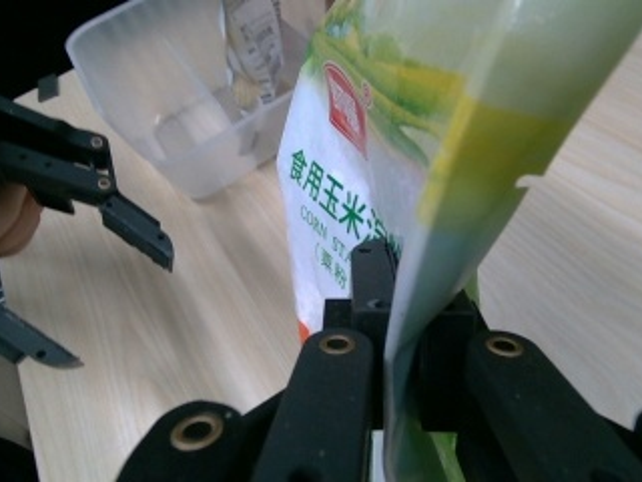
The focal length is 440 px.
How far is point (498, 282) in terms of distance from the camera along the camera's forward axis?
0.242 metres

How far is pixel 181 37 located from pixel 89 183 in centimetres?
22.3

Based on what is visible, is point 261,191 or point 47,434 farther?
point 261,191

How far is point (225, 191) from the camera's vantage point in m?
0.339

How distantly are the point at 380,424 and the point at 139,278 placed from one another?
0.886 feet

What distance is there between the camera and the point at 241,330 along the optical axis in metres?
0.268

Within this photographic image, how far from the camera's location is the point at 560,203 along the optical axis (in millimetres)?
260

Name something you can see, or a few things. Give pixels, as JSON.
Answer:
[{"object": "clear tub", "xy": [167, 95]}]

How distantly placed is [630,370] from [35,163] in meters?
0.297

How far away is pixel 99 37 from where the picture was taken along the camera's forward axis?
1.138 feet

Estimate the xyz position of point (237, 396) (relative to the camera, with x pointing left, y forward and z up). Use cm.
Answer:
(4.6, 24.5, -8.7)

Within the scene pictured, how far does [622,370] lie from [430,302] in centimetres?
19.2

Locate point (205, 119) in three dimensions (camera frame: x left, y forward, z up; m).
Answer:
(0.102, 0.396, 0.108)

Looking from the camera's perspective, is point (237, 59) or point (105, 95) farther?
point (105, 95)

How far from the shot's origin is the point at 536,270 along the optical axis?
0.240 m

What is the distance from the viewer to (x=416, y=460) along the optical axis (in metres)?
0.082

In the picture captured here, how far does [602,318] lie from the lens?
21.7 cm
